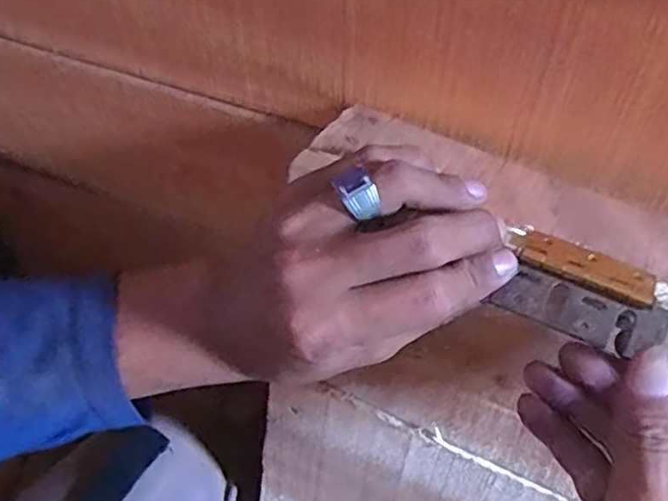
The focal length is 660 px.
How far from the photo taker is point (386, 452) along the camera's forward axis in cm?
36.3

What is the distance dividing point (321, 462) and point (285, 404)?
0.049 m

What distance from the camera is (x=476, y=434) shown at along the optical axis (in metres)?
0.323

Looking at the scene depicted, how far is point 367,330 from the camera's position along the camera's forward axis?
0.227 m

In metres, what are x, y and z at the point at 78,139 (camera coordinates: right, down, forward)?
(-0.157, -0.070, 0.432)

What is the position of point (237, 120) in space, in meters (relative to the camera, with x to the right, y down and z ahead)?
(-0.051, -0.069, 0.360)

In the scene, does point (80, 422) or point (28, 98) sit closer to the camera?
point (80, 422)

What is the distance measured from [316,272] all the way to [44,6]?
0.773 feet

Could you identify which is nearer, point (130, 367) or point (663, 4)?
point (663, 4)

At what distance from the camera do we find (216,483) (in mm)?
472

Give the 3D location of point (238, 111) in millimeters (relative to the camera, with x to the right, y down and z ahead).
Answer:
(-49, -73, 355)

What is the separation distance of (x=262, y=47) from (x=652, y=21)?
0.172m

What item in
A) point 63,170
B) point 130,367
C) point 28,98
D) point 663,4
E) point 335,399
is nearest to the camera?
point 663,4

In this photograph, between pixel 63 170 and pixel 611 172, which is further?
pixel 63 170

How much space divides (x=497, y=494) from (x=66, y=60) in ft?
1.072

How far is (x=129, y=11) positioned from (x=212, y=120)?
65 mm

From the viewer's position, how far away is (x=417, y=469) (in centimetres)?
35.8

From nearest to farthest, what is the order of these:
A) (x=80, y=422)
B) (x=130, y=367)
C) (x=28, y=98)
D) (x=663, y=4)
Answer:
(x=663, y=4) → (x=130, y=367) → (x=80, y=422) → (x=28, y=98)

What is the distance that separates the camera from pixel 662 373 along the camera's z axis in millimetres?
213

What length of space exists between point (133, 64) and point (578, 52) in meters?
0.228

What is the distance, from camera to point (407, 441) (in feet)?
1.143

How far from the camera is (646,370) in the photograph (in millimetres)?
214

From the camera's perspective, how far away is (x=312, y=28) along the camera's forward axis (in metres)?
0.297
